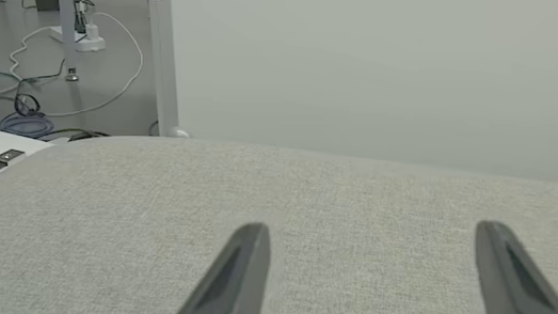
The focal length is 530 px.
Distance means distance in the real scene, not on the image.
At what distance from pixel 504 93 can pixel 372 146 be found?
0.620ft

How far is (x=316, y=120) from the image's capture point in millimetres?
732

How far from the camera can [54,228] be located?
0.368 metres

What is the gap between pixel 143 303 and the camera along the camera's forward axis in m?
0.296

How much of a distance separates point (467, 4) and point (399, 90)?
0.134 m

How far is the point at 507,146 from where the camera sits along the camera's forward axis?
683 millimetres

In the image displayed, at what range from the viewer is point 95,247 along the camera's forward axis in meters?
0.347

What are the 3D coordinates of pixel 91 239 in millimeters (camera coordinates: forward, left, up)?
(354, 121, -54)

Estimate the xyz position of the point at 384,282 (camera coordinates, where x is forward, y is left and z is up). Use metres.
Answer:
(0.309, -0.064, -0.076)

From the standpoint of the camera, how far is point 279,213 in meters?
0.377

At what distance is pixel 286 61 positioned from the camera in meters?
0.704

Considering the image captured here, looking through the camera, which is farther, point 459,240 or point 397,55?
point 397,55

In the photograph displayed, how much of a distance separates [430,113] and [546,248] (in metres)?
0.368

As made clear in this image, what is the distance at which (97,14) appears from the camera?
7.433ft

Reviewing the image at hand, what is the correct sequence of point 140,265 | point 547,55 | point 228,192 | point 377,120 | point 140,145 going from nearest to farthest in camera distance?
point 140,265
point 228,192
point 140,145
point 547,55
point 377,120

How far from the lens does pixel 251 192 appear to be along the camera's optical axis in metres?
0.404

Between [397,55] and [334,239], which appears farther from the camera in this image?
[397,55]

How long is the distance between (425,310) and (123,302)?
0.171m

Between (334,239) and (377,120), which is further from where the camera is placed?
(377,120)

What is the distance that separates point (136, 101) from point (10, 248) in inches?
47.68

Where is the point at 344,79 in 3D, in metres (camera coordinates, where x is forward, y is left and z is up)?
(0.695, -0.087, 0.103)

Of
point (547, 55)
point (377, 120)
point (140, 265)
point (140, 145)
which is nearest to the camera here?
point (140, 265)

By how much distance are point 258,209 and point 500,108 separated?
1.399ft
